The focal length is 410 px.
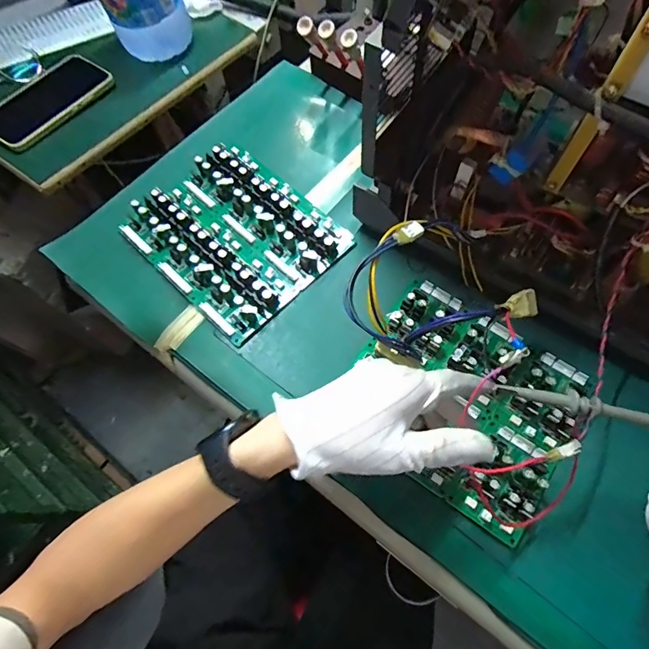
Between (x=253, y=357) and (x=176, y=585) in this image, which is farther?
(x=176, y=585)

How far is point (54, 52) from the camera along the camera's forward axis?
0.653 metres

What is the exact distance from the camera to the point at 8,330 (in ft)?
3.544

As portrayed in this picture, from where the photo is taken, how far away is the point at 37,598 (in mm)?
307

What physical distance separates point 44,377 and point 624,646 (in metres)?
1.431

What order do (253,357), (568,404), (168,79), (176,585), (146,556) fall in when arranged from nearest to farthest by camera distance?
(568,404) → (146,556) → (253,357) → (176,585) → (168,79)

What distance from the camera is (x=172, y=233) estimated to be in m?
0.462

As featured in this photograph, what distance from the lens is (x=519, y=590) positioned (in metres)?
0.325

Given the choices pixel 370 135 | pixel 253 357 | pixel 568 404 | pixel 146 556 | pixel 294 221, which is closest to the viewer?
pixel 568 404

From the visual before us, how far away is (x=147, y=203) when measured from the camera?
1.588 ft

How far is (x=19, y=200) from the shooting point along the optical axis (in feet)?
3.097

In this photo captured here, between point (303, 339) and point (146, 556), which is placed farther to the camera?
point (303, 339)

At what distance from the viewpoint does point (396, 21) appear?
26.8 cm

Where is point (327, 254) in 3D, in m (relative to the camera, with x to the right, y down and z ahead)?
(0.006, -0.073, 0.443)

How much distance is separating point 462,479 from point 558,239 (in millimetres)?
237

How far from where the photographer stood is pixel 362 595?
47.0cm

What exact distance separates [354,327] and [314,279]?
7.2 cm

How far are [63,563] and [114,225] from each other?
338 millimetres

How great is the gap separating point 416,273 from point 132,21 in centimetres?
50.9

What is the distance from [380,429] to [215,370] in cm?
21.2

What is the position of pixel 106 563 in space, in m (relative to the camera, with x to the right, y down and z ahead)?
(-0.157, 0.174, 0.304)

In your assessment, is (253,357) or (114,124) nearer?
(253,357)

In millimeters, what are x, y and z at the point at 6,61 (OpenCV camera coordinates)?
(-443, -368, 643)
